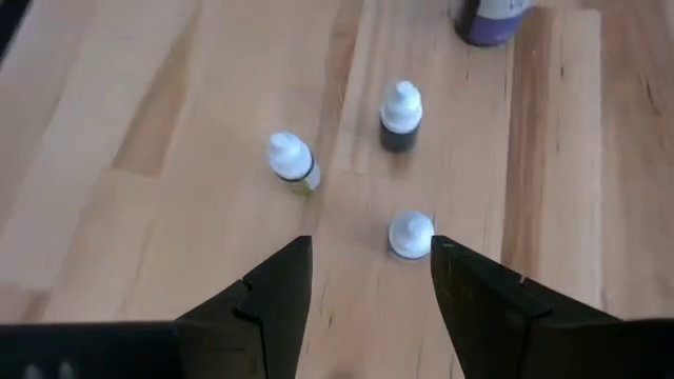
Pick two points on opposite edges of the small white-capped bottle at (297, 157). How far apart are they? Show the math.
Actual span ≈ 1.8 cm
Edge pixels: (279, 176), (308, 147)
Apparent span = √((308 − 279)² + (176 − 147)²) = 41 px
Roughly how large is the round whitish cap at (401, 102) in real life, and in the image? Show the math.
Actual span ≈ 2.2 cm
Edge pixels: (401, 81), (401, 133)
Apparent span = 133 − 81 = 52 px
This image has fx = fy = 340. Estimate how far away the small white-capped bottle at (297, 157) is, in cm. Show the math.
Distance = focal length × actual span ÷ apparent span = 340 × 1.8 ÷ 41 = 14.9 cm
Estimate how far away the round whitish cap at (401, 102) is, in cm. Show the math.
Distance = focal length × actual span ÷ apparent span = 340 × 2.2 ÷ 52 = 14.4 cm
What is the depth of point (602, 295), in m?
0.147
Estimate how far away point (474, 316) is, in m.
0.077
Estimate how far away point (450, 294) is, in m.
0.089
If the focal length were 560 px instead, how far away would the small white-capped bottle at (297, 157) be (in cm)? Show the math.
Distance = focal length × actual span ÷ apparent span = 560 × 1.8 ÷ 41 = 24.6 cm
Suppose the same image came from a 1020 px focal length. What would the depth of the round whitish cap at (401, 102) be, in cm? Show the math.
Distance = focal length × actual span ÷ apparent span = 1020 × 2.2 ÷ 52 = 43.2 cm
